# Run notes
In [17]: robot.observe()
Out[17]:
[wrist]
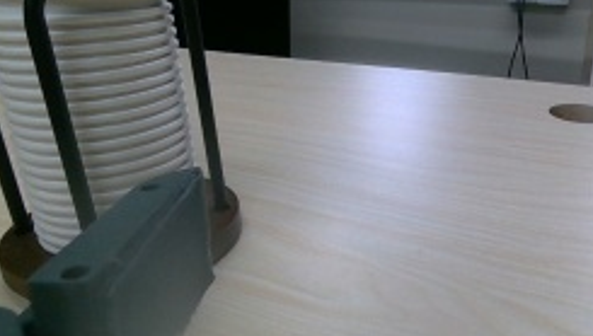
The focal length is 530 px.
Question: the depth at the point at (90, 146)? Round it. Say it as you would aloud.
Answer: twenty-two centimetres

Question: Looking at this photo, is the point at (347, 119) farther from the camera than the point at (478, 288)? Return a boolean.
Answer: true

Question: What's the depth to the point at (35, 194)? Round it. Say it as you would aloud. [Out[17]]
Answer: twenty-three centimetres

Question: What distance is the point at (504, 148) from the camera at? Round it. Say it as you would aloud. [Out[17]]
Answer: thirty-four centimetres

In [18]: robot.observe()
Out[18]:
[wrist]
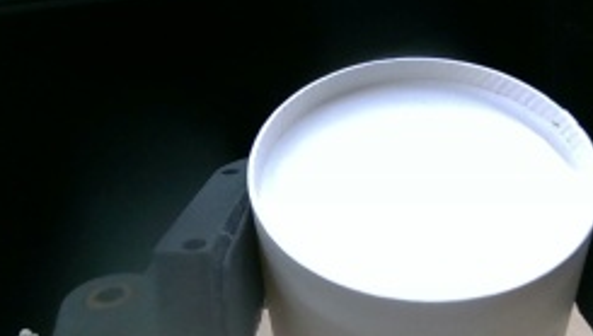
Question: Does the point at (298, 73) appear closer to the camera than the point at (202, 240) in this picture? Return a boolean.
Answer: false

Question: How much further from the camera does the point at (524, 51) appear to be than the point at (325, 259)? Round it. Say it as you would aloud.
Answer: one hundred thirty-one centimetres

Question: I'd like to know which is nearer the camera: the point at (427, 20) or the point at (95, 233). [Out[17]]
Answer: the point at (95, 233)

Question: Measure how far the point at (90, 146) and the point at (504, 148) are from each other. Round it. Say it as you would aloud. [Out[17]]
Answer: twenty-five centimetres

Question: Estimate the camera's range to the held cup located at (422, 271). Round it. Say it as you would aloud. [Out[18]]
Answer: seven centimetres

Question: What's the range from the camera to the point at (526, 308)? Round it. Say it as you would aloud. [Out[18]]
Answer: seven centimetres

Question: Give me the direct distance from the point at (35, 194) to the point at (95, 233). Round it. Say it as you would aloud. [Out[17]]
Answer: seventeen centimetres

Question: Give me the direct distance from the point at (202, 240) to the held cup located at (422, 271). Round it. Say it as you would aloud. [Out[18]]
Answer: three centimetres

